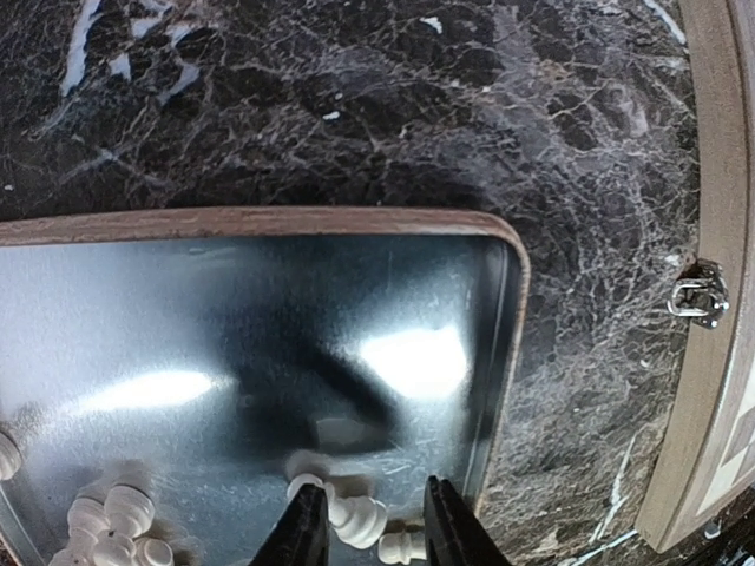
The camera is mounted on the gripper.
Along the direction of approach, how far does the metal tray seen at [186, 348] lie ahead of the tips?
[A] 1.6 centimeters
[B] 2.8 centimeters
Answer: [A]
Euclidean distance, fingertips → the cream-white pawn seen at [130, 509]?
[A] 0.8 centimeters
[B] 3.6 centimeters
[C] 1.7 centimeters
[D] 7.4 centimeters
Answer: [D]
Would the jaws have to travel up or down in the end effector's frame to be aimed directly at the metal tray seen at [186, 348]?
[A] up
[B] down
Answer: [A]
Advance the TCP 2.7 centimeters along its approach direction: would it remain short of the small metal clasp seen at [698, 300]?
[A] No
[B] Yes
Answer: [B]
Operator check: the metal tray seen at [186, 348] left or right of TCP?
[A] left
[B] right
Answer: [A]
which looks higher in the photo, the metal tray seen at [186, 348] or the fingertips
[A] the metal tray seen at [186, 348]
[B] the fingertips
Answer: [A]
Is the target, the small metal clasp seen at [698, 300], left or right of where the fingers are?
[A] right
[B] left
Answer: [A]
